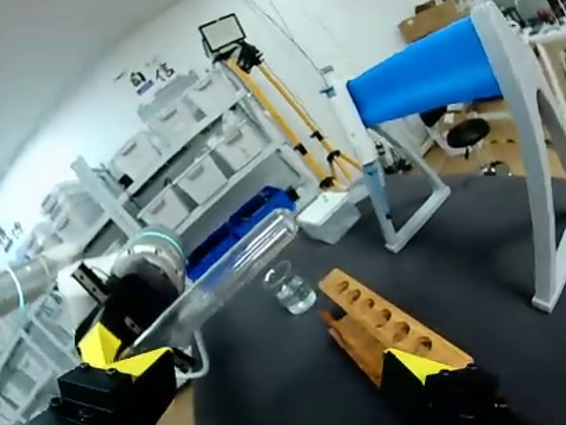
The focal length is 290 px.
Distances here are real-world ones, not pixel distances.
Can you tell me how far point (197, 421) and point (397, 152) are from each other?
280.6 centimetres

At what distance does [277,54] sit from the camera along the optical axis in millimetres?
2387

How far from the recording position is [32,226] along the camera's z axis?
194.0 cm

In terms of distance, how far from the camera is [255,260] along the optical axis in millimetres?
160

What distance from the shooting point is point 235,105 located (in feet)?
7.283

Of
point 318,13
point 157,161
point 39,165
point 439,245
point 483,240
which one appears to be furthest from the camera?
point 318,13

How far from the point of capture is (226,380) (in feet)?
1.565

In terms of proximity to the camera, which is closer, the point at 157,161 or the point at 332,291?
the point at 332,291

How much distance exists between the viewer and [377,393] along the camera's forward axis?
0.877 ft

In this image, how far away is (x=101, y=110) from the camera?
6.761 ft

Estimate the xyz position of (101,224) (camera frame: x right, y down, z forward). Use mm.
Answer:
(-1200, 48, 1672)

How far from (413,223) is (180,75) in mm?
2375

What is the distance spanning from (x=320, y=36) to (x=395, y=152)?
1365 millimetres

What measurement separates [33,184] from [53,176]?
24.3 centimetres

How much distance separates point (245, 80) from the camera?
5.645ft

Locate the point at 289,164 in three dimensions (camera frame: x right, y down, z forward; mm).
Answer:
(57, -405, 2413)

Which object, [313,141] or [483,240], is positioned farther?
[313,141]
